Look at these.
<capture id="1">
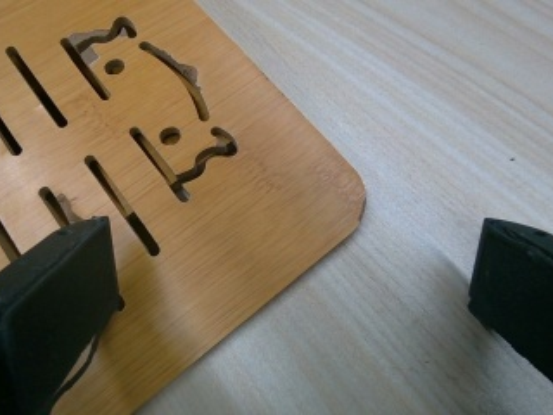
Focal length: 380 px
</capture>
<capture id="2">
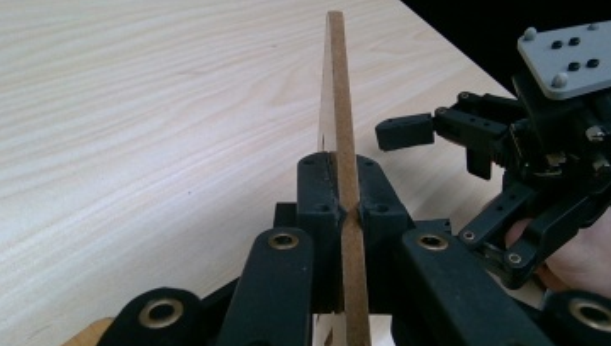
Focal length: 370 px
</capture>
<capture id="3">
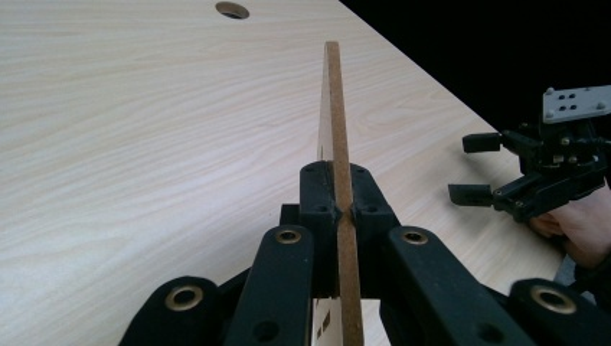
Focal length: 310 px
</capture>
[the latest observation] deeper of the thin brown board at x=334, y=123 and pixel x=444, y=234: pixel x=444, y=234
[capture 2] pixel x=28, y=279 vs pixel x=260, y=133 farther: pixel x=260, y=133
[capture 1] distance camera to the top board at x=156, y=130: 0.11 m
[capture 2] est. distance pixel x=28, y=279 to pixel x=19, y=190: 0.05 m
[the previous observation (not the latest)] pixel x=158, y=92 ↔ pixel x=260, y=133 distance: 0.08 m
